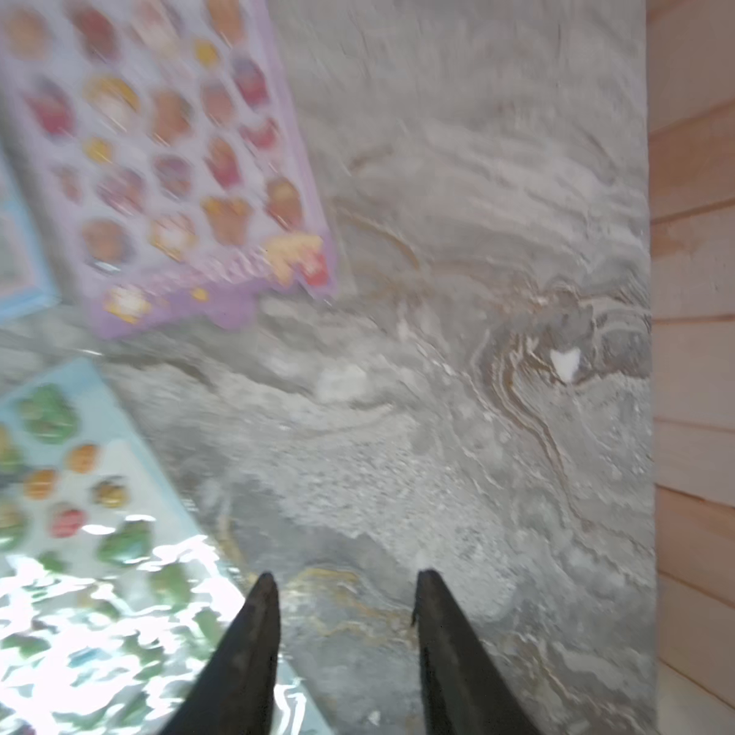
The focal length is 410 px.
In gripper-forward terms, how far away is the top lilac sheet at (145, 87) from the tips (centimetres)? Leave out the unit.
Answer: 11.2
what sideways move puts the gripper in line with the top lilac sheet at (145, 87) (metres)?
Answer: left: 0.078
